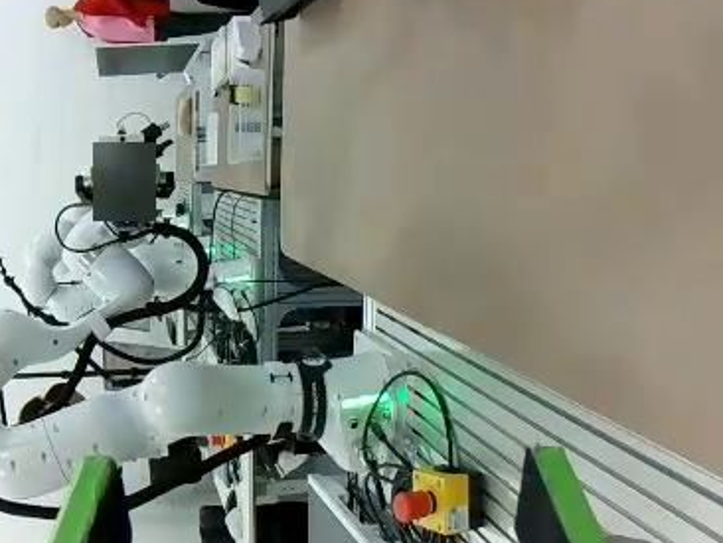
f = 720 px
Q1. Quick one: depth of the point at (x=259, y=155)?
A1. roughly 7.1 feet

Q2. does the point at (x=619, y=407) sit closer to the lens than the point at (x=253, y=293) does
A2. yes

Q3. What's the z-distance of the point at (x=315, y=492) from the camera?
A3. roughly 4.3 feet

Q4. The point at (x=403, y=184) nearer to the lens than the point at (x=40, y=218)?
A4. yes

